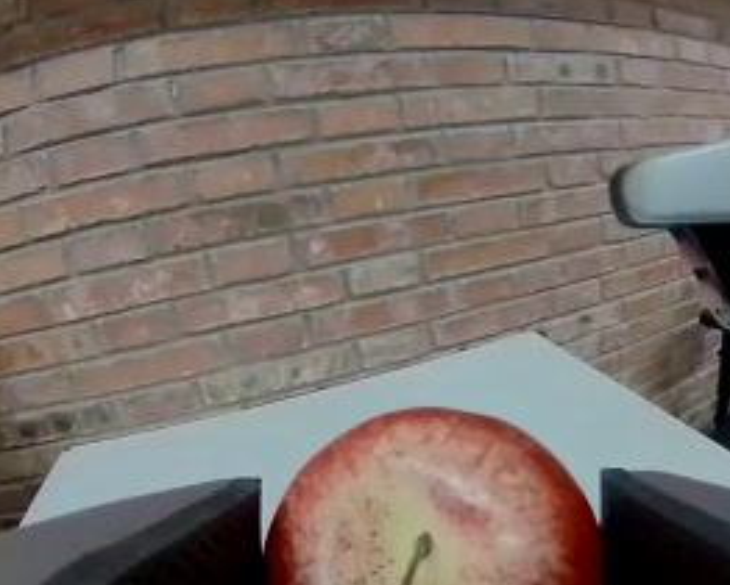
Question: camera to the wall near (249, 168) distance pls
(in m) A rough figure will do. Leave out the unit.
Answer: 0.54

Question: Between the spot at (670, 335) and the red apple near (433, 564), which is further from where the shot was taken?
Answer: spot at (670, 335)

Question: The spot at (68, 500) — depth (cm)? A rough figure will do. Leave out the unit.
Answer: 46

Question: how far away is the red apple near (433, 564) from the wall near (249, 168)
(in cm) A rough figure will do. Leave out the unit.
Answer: 54

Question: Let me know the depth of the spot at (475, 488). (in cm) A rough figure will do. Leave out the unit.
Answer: 7

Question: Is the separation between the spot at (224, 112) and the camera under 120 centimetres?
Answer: Yes.

